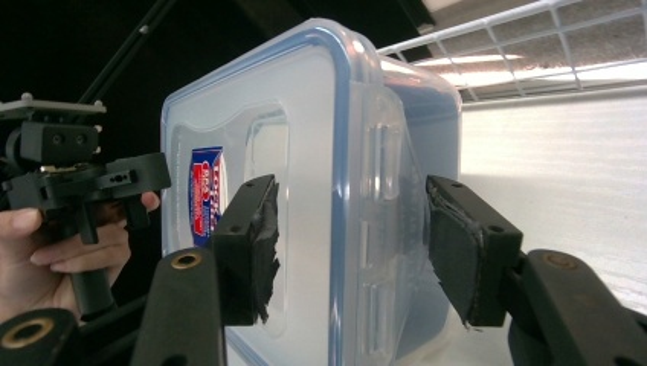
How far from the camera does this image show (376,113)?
81 mm

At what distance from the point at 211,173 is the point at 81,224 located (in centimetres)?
10.7

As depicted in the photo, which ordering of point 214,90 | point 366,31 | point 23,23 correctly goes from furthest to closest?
point 366,31
point 23,23
point 214,90

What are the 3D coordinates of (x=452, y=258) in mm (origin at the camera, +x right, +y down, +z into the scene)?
(33, 19, 85)

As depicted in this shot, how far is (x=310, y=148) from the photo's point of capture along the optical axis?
93 mm

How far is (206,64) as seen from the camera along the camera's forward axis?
46.36 inches

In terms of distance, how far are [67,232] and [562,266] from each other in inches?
11.58

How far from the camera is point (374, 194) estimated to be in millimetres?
83

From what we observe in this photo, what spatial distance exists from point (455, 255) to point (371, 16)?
142.0 cm

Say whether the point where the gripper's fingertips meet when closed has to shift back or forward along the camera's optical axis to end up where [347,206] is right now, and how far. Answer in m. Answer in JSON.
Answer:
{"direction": "back", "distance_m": 0.032}

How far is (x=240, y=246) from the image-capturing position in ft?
0.23

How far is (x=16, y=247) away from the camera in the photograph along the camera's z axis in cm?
22.9

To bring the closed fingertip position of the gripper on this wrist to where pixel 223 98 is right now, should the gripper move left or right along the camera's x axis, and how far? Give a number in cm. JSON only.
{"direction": "left", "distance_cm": 6.0}

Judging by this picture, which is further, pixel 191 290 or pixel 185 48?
pixel 185 48

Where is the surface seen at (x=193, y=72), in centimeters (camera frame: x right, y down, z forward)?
(-45.0, -38.2, 114.6)

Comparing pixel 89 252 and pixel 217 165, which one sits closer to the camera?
pixel 217 165

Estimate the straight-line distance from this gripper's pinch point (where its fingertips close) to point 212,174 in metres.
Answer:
0.11

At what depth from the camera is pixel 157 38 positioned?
1.05 m

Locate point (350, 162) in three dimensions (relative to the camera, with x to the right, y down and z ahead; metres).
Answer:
(0.006, -0.005, 0.079)

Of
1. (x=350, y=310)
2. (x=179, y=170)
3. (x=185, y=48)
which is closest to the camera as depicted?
(x=350, y=310)

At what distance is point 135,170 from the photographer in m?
0.21

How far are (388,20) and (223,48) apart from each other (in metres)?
0.65

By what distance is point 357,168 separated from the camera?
0.08 m

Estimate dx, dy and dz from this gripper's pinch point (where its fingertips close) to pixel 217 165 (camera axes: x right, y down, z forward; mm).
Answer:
(-68, -16, 73)

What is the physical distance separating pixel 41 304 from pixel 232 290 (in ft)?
0.92
